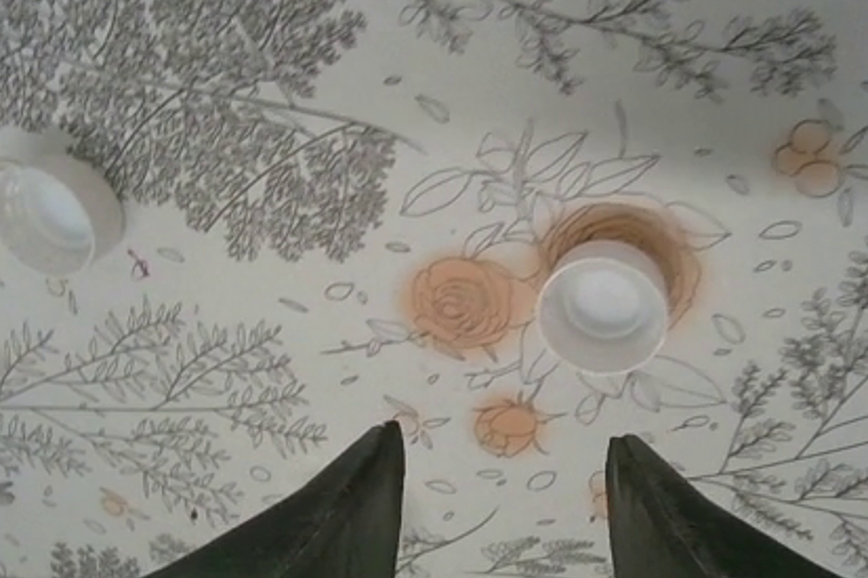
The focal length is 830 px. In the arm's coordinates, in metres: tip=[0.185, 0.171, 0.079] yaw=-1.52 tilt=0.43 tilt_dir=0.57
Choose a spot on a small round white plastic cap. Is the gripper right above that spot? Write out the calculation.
Small round white plastic cap: at (604, 299)
Going straight down, the gripper lands at: (562, 300)
Error right in the image ≈ 0.010 m
Error up in the image ≈ 0.000 m
Image right, in the arm's axes = (cos(yaw), sin(yaw)) = (cos(-1.52), sin(-1.52)) = (0.051, -0.999)
Image up, in the arm's axes = (-sin(yaw), cos(yaw)) = (0.999, 0.051)
Move = error right * image right + error up * image up = 0.010 * (0.051, -0.999) + 0.000 * (0.999, 0.051) = (0.001, -0.010) m
Goal = tip + move = (0.185, 0.171) + (0.001, -0.010) = (0.186, 0.161) m
Length of the move = sqrt(0.001^2 + (-0.010)^2) = 0.010 m
Lined up (within 0.02 m)? 0.010 < 0.02, so yes
